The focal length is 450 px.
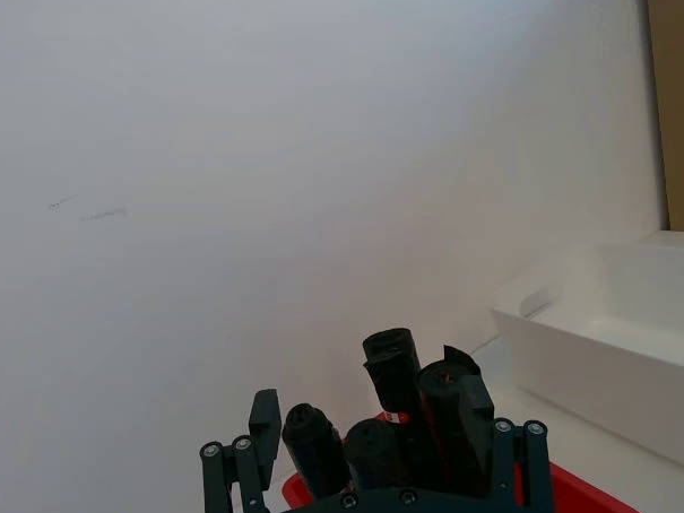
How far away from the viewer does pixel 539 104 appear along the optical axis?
64.2cm

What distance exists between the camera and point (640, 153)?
76.2 cm

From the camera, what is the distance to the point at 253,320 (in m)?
0.485

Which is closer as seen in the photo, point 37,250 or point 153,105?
point 37,250

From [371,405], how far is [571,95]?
549mm

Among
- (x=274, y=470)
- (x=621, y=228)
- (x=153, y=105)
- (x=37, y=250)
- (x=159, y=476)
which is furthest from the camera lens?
(x=621, y=228)

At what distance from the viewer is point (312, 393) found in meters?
0.527

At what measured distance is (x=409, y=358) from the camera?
0.399 metres

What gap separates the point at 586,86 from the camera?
26.90 inches

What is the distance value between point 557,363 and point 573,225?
1.121 feet

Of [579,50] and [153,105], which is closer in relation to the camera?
[153,105]

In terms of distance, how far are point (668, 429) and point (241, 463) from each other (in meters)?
0.378

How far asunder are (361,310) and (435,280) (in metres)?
0.116

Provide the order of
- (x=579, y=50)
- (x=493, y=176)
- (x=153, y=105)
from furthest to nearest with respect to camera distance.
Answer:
(x=579, y=50), (x=493, y=176), (x=153, y=105)

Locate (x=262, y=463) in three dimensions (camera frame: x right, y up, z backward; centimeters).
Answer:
(-2.7, -7.2, -15.4)

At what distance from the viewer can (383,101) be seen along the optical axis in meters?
0.527

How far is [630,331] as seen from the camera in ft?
1.786

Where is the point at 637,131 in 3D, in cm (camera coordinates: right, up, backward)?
(51.1, 21.6, -75.1)

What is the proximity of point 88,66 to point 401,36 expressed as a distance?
33.9 centimetres

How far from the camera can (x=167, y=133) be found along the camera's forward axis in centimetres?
42.8

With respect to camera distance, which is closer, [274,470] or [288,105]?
[288,105]

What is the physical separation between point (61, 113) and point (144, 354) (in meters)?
0.232

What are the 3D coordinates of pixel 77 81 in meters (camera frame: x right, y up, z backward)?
(-0.232, 0.154, -0.391)
